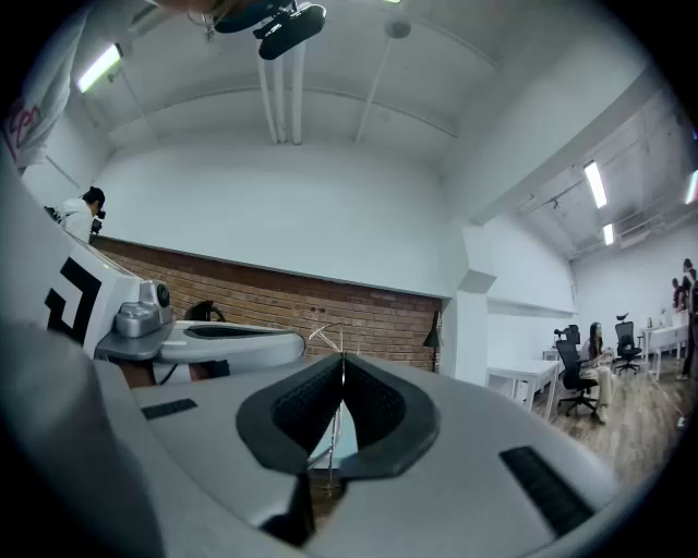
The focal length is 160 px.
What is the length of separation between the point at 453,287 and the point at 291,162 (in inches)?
72.60

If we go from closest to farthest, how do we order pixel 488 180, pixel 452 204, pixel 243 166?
pixel 488 180, pixel 243 166, pixel 452 204

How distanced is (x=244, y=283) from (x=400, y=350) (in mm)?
1314

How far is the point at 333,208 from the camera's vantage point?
1269 mm

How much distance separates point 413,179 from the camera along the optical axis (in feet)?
5.140

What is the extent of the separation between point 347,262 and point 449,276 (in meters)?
0.918

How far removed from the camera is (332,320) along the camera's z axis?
1.180 metres

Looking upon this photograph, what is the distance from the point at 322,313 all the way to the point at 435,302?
1.005m

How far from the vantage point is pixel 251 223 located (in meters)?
1.111

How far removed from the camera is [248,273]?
44.87 inches

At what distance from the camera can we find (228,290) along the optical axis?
1080mm

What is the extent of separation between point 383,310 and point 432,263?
58.8 centimetres

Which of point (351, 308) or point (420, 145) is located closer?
point (351, 308)

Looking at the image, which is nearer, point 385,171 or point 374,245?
point 374,245

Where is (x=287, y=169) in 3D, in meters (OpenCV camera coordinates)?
(-0.552, -0.973, 1.299)

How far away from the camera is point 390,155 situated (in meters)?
1.615

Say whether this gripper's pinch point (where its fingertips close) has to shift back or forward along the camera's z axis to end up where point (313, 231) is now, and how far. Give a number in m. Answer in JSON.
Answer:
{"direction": "forward", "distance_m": 1.080}

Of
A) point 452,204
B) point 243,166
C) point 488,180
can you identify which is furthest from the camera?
point 452,204

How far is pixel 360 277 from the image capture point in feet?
3.821

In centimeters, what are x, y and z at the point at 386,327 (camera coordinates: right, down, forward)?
(30.3, 40.5, 124.4)

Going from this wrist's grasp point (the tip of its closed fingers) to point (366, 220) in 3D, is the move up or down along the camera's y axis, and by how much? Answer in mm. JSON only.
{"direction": "up", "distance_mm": 506}

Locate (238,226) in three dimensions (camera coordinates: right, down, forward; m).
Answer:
(-0.831, -0.379, 1.087)

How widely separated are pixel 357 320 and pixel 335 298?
0.784ft

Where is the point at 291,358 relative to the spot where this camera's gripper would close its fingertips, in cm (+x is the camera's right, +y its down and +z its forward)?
(-3.3, 0.6, 0.1)

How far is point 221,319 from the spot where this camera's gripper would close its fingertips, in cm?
102.7

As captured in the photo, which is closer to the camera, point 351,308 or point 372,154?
point 351,308

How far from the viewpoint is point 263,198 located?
1.181m
